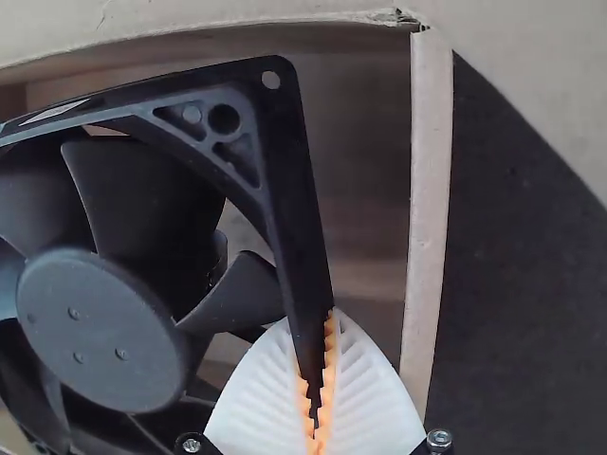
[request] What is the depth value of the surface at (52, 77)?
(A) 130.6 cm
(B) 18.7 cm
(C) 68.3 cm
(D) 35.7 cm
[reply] B
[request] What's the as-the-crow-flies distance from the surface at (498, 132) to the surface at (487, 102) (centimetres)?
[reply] 1.0 cm
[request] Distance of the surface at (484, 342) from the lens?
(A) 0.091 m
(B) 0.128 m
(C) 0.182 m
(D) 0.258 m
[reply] C
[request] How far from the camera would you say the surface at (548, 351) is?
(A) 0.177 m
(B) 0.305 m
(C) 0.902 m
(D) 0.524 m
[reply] A
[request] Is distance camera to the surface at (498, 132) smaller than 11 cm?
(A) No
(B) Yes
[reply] A
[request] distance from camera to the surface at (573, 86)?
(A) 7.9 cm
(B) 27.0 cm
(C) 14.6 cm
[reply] C
